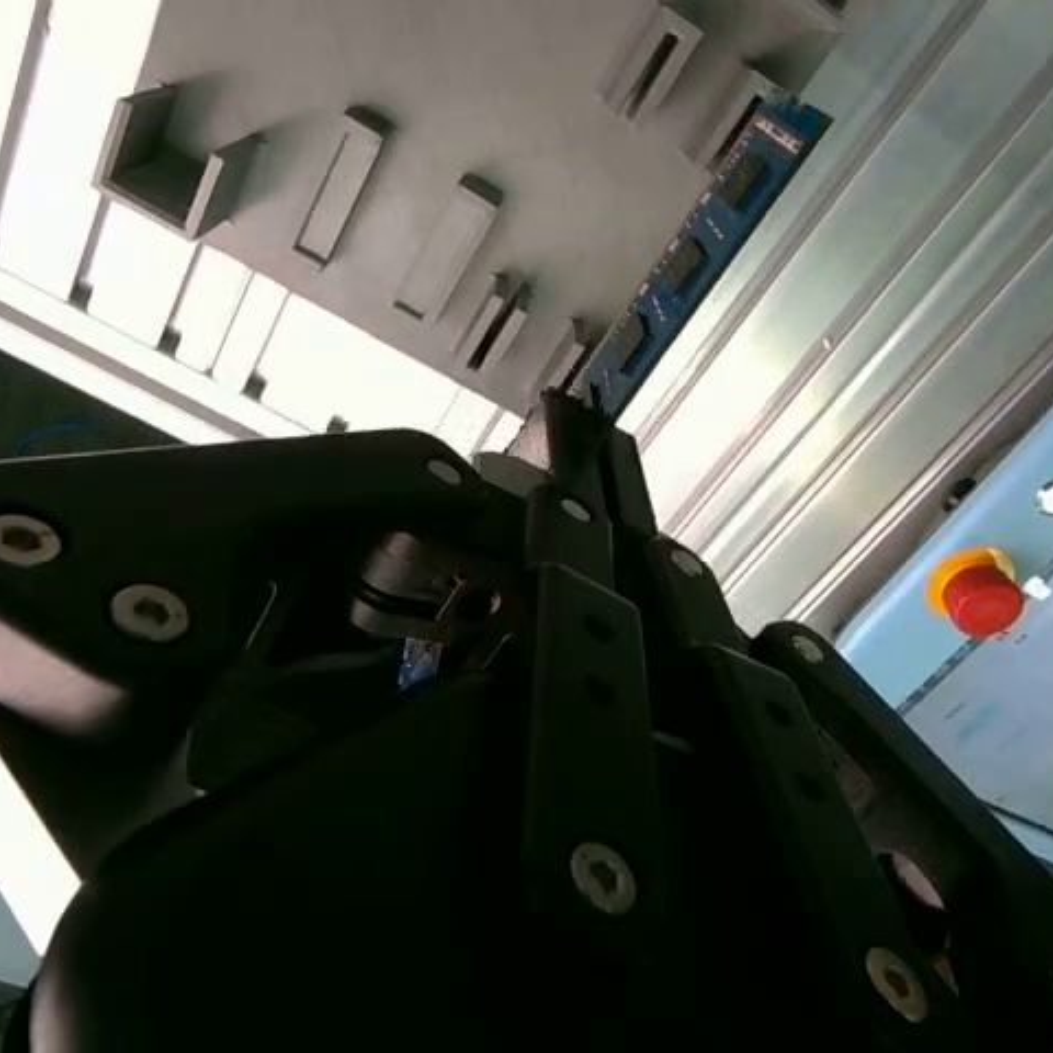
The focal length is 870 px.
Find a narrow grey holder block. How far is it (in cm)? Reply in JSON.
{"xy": [185, 191], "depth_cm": 31.7}
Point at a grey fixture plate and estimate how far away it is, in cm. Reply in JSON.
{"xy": [483, 86], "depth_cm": 30.8}
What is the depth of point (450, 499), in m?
0.113
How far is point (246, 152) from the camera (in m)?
0.315
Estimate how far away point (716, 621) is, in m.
0.121
